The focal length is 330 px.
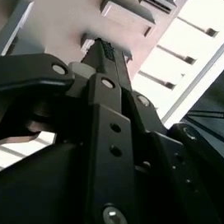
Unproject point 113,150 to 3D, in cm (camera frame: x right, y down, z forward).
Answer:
(0.0, 1.0, 9.1)

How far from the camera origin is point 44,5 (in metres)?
0.330

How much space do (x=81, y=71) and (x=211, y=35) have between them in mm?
275

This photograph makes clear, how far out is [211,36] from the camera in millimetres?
370

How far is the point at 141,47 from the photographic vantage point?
365 mm

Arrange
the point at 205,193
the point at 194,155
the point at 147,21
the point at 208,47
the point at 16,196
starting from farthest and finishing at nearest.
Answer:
the point at 208,47 → the point at 147,21 → the point at 194,155 → the point at 205,193 → the point at 16,196

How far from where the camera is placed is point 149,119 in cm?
12.0

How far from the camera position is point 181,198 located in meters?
0.083

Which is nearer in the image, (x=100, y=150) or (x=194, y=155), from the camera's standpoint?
(x=100, y=150)

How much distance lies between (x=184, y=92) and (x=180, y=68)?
0.120 feet

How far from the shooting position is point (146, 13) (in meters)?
0.339

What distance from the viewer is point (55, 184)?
0.259 ft

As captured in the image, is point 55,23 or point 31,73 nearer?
point 31,73

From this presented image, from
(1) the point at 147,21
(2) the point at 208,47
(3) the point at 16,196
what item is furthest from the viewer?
(2) the point at 208,47

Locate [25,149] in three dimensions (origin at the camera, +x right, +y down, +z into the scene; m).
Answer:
(-0.123, 0.053, 0.463)

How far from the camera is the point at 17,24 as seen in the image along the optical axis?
0.918 ft

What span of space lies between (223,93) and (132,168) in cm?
143.4

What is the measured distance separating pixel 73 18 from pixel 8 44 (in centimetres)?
10.2

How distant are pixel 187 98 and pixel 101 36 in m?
0.140

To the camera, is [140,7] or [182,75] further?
[182,75]

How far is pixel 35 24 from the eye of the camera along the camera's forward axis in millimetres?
342

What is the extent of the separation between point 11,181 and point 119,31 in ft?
0.979

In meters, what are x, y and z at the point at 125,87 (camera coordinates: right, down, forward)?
(0.005, -0.010, 0.137)
